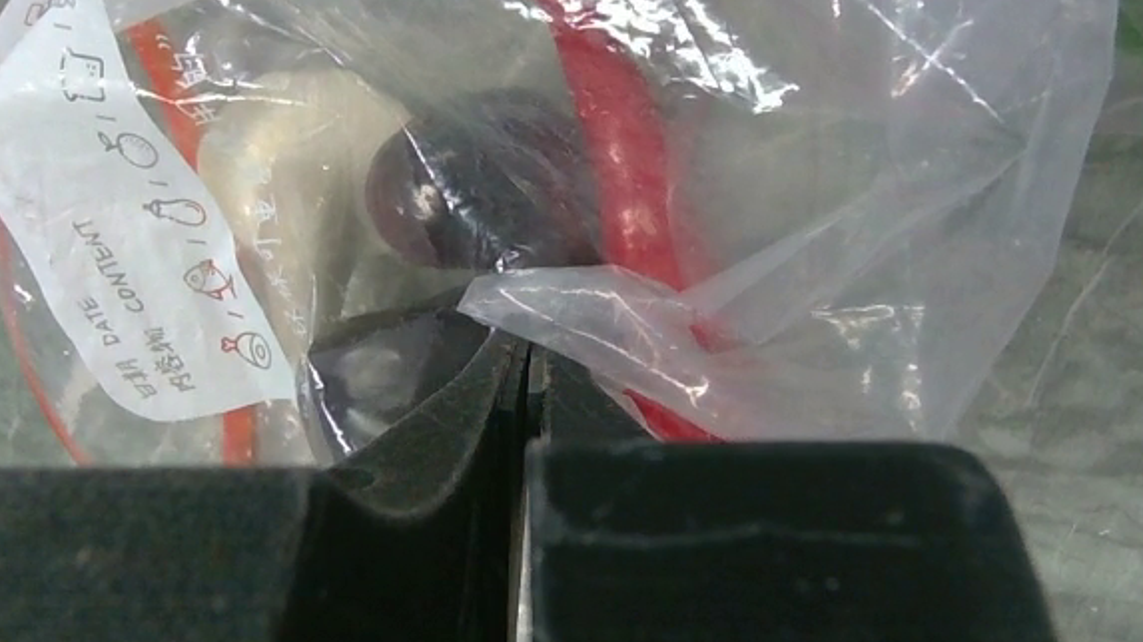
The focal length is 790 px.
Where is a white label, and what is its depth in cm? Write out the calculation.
Pixel: (122, 236)
Opposite edges: (7, 223), (180, 155)
Apparent size = sqrt((180 - 7)^2 + (223 - 155)^2) = 186 px
Physical size ≈ 4.1 cm
Depth = focal length * physical size / apparent size = 790 * 4.1 / 186 = 17.4 cm
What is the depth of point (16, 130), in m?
0.165
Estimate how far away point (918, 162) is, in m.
0.173
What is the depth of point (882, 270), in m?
0.176
